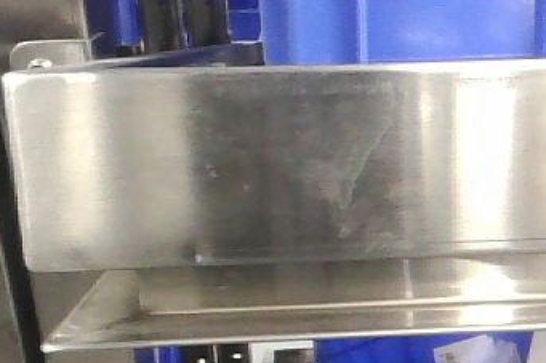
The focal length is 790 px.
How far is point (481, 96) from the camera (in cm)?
27.2
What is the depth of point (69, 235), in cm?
27.5
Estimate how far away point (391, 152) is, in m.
0.275
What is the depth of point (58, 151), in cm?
26.9
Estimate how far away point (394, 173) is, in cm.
27.7
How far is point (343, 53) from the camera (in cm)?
27.9
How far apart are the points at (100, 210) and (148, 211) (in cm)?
1.6
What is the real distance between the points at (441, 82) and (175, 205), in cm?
10.1
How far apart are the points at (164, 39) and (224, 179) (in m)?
0.843
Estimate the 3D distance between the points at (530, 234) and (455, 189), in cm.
3.2
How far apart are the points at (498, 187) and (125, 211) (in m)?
0.131
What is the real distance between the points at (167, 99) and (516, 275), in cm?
15.2
